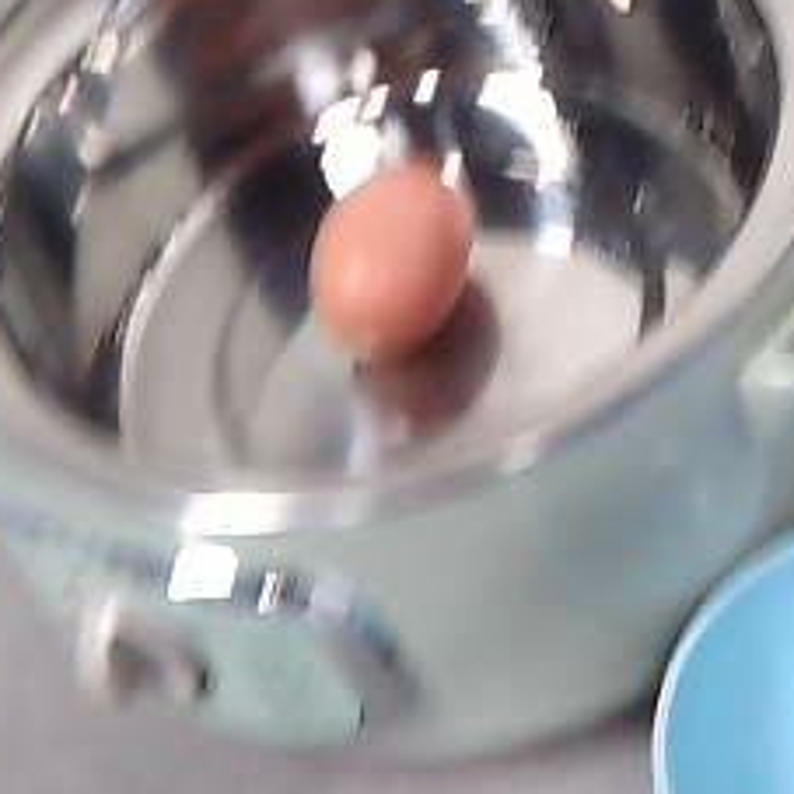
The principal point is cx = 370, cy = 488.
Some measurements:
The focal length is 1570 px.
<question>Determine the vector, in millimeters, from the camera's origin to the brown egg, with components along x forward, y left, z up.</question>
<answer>417, -6, 66</answer>
